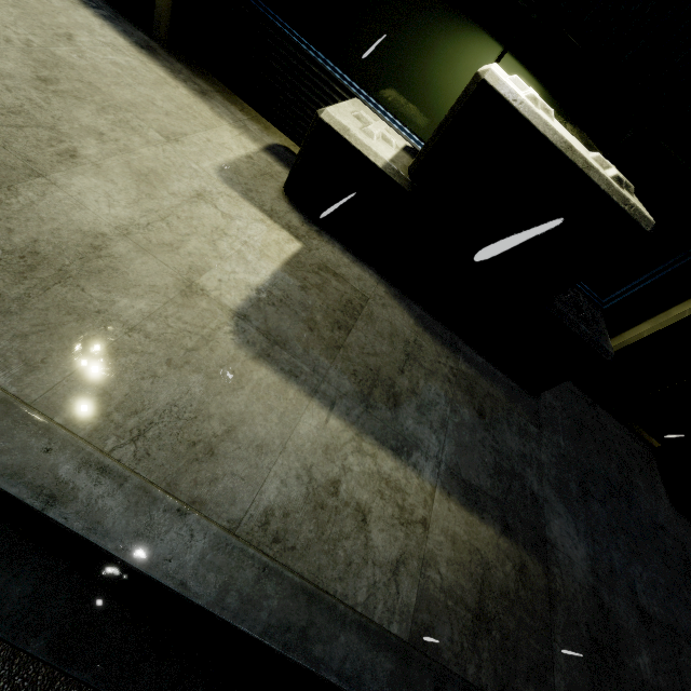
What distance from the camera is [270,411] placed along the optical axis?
2414 millimetres

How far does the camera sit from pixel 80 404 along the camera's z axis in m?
1.87

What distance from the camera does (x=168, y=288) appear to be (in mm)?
2516

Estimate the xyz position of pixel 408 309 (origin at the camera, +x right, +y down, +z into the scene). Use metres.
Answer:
(0.72, -0.41, 3.95)

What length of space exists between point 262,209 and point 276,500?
278cm

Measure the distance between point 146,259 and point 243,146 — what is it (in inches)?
87.1

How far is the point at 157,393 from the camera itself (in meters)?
2.10

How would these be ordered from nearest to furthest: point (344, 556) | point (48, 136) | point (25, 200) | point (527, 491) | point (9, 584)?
point (9, 584)
point (344, 556)
point (25, 200)
point (48, 136)
point (527, 491)

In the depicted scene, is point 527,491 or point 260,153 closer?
point 527,491

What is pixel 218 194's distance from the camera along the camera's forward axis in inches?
131

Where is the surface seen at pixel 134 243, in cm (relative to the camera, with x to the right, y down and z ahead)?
(-157, -76, 257)

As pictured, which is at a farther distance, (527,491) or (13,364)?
(527,491)

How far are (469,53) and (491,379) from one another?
3.48 m

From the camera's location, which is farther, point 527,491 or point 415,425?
point 527,491

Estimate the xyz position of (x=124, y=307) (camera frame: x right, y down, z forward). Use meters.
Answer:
(-1.46, -0.25, 2.28)

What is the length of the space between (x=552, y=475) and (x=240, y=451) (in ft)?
10.9

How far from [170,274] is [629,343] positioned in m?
5.42

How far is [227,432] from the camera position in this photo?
219 centimetres

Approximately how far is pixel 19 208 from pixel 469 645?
4102 mm

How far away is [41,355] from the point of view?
1.90 m

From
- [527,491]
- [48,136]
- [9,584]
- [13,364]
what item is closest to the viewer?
[9,584]

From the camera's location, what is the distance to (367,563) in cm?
221

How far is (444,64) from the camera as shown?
3.70 metres
